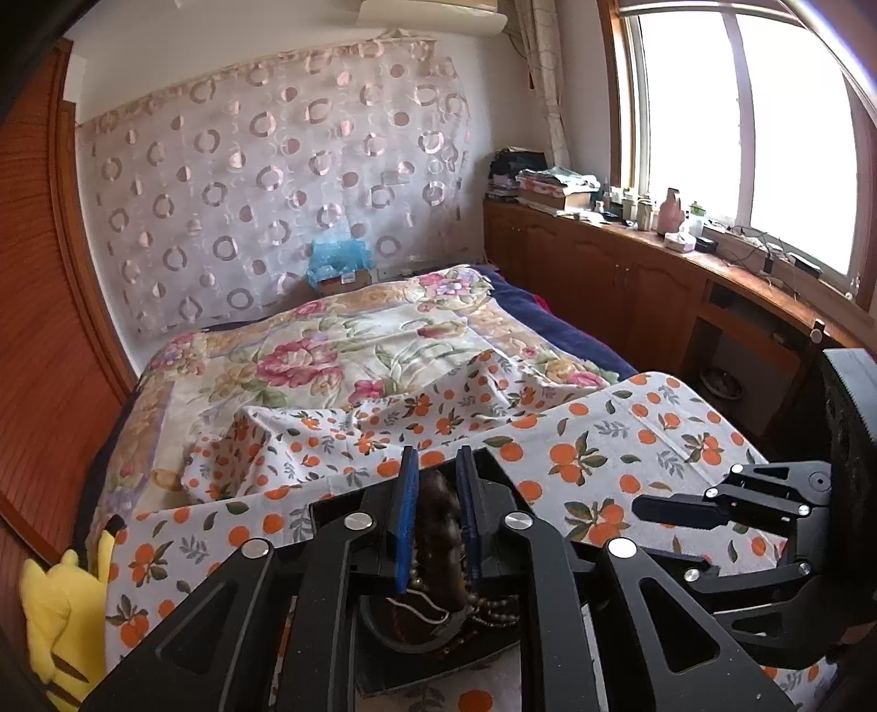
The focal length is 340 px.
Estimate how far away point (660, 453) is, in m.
0.272
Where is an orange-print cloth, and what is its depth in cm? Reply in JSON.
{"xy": [580, 455], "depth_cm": 28.3}
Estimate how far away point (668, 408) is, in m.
0.318
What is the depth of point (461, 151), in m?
1.752
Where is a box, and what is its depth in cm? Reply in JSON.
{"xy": [351, 280], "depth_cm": 171.8}
